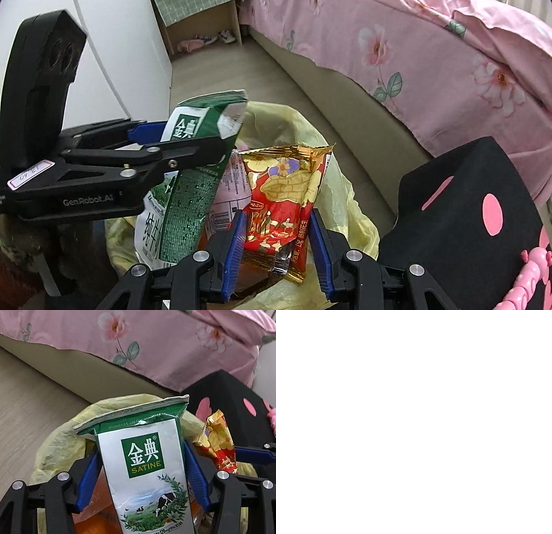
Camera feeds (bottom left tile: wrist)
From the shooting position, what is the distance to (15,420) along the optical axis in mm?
614

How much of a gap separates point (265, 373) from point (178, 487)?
196.5cm

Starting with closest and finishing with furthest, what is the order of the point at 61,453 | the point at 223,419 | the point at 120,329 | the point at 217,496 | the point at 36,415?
the point at 217,496 → the point at 61,453 → the point at 223,419 → the point at 120,329 → the point at 36,415

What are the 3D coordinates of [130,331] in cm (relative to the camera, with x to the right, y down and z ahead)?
(-2.5, -28.3, 45.8)

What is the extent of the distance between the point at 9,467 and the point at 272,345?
8.316 ft

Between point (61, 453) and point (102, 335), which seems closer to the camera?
point (61, 453)

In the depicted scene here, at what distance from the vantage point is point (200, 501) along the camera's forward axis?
0.074 m

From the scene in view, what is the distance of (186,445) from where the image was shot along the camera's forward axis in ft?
0.358

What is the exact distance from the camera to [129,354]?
1.686 feet

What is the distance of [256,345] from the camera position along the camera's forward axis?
343mm

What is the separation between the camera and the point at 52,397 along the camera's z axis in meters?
0.751

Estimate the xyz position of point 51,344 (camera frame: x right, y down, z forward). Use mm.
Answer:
(-389, -336, 592)

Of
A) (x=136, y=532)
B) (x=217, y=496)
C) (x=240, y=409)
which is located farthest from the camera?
(x=240, y=409)

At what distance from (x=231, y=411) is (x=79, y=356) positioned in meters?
0.577

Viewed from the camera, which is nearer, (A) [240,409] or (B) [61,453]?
(B) [61,453]

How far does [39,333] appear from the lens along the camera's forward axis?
1.905ft

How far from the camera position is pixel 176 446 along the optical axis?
0.105 meters

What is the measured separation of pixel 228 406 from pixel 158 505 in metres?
0.238

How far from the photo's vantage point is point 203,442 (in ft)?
0.454

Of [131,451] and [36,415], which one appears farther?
[36,415]

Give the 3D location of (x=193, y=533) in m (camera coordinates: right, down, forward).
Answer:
(0.039, 0.084, 0.094)

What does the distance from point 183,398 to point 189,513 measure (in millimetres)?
84

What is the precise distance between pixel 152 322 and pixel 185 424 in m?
0.367
